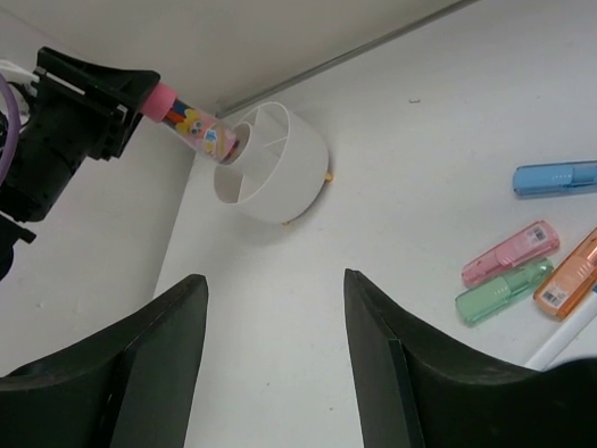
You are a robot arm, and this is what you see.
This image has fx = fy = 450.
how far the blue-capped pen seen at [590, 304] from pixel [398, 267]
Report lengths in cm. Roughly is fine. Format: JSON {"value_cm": 18}
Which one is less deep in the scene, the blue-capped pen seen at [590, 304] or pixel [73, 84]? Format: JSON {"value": "blue-capped pen seen at [590, 304]"}
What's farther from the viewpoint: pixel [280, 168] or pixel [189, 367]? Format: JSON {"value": "pixel [280, 168]"}
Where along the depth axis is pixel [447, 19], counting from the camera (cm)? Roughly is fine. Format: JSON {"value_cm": 56}
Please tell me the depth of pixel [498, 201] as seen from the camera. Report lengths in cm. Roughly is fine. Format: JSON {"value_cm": 42}
